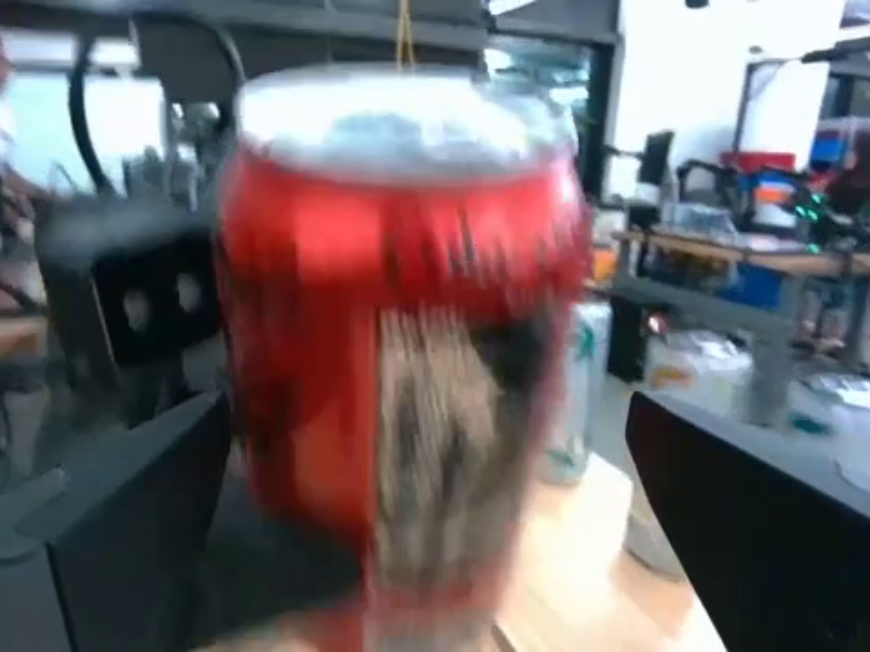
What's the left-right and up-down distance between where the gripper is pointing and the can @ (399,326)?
0.3 inches left, 1.0 inches up.
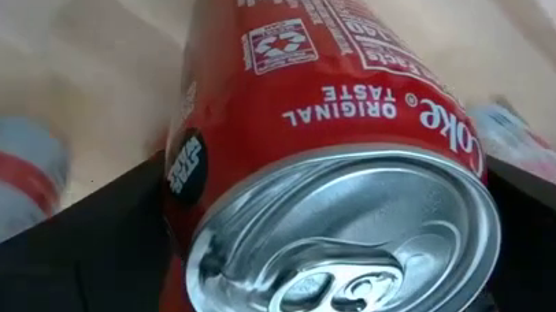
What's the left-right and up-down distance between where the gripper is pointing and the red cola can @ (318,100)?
0.2 inches left, 1.2 inches up.
